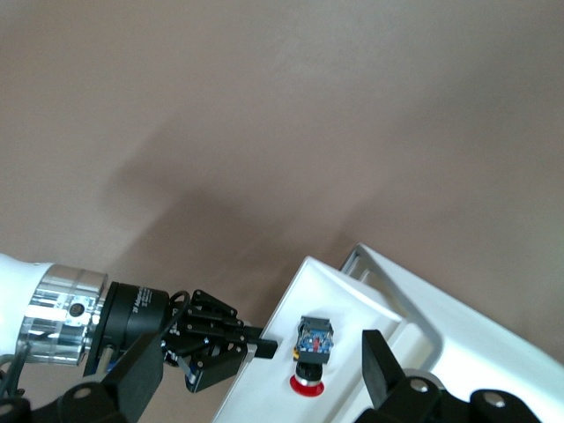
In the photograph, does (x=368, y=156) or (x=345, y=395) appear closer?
(x=345, y=395)

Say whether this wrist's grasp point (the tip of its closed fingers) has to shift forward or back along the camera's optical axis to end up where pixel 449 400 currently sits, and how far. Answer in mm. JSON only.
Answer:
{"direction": "back", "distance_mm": 61}

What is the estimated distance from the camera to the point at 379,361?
0.396 feet

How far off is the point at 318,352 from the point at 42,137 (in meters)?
0.473

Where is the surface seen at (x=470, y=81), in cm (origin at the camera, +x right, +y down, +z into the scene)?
(26.1, -18.5, 47.5)

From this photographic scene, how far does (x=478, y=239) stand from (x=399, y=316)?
0.975 feet

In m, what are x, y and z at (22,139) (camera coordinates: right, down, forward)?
(-0.372, -0.104, 0.480)

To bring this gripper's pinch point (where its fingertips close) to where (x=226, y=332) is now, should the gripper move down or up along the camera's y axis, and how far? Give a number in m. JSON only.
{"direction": "down", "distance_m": 0.055}

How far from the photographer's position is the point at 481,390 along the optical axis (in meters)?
0.100

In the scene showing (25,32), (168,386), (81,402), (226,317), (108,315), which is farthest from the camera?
(168,386)

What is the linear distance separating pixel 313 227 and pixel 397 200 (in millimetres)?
130

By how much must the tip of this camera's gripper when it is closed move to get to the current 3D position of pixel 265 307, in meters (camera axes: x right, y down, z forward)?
(-0.018, 0.088, 0.370)

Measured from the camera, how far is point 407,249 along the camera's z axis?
1.705 feet

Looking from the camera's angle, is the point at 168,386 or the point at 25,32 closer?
the point at 25,32

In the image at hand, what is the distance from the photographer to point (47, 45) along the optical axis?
45.6 centimetres

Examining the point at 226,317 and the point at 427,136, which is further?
the point at 427,136

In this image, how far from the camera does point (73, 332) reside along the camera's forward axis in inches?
10.73

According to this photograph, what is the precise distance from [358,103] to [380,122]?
42mm

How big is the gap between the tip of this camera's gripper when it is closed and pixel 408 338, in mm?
171

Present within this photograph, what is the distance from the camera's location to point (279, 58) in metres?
0.464

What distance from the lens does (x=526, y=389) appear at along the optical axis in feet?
0.810

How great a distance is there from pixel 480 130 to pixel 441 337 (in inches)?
14.21

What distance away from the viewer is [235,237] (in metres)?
0.512

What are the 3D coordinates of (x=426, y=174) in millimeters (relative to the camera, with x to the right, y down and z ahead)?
(208, -56, 498)

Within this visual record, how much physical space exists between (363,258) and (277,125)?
0.721 feet

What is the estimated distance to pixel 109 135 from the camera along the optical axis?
1.575ft

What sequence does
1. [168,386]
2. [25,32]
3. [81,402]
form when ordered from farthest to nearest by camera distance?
[168,386]
[25,32]
[81,402]
